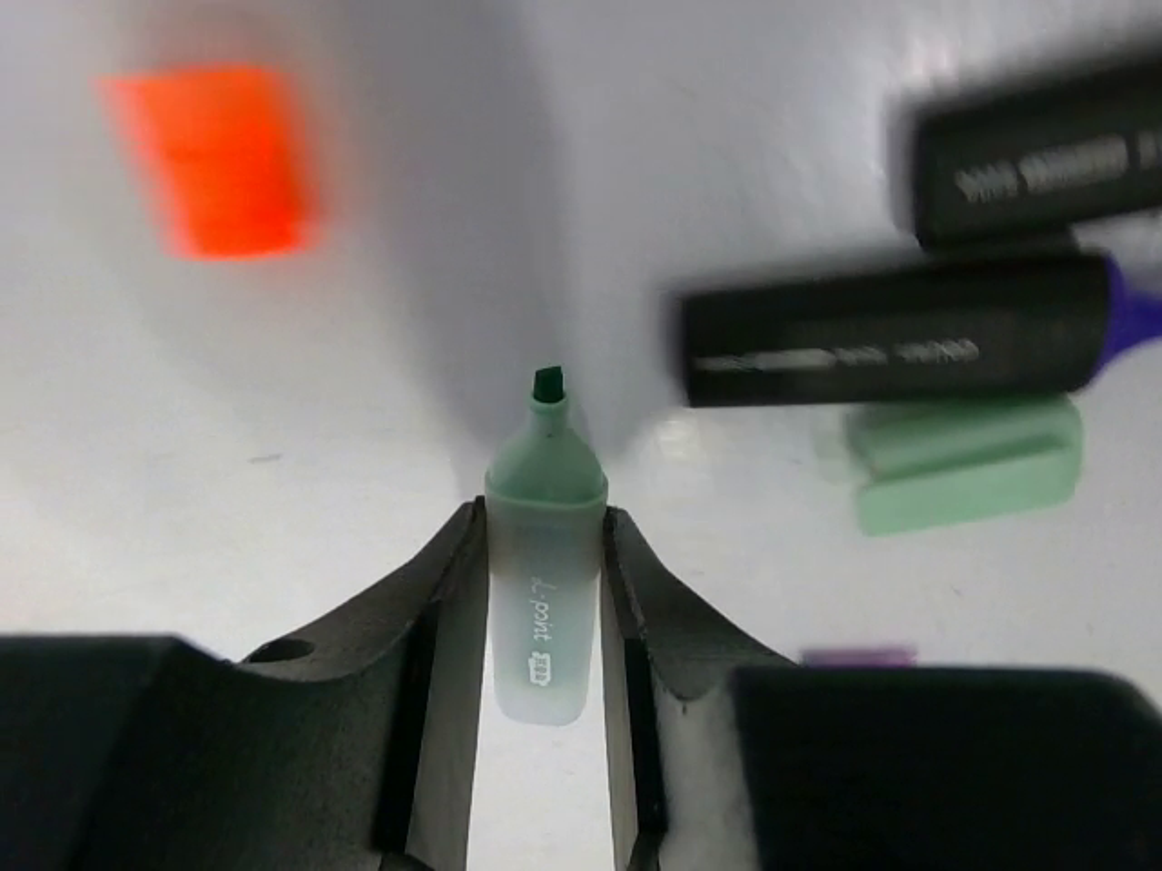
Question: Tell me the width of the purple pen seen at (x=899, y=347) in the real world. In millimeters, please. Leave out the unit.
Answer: 26

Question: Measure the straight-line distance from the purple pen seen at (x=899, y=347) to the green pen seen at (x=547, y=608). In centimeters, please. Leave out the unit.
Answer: 8.5

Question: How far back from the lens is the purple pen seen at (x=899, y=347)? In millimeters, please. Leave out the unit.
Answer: 130

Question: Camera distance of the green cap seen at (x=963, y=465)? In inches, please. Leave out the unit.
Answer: 5.6

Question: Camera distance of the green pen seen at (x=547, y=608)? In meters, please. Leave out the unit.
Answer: 0.147

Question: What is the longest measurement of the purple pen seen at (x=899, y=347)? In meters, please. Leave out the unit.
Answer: 0.075

